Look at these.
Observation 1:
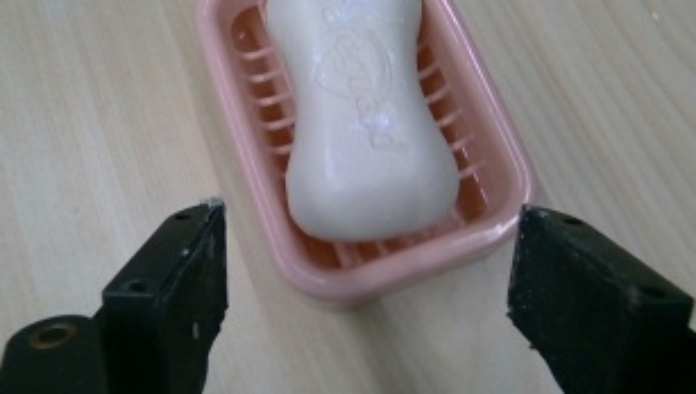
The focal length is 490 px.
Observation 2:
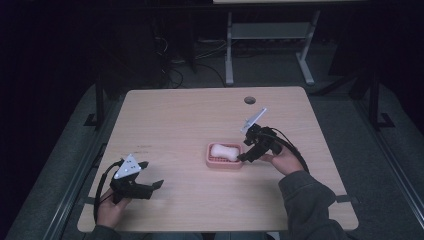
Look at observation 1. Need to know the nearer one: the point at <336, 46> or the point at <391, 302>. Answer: point at <336, 46>
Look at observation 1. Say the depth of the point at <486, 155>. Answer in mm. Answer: 165
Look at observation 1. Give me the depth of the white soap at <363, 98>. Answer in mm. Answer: 144
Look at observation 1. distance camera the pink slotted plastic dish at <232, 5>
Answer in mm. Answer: 170
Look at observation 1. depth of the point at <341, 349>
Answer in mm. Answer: 171
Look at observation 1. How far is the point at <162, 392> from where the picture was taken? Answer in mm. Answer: 69
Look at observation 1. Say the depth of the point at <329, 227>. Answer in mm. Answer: 143
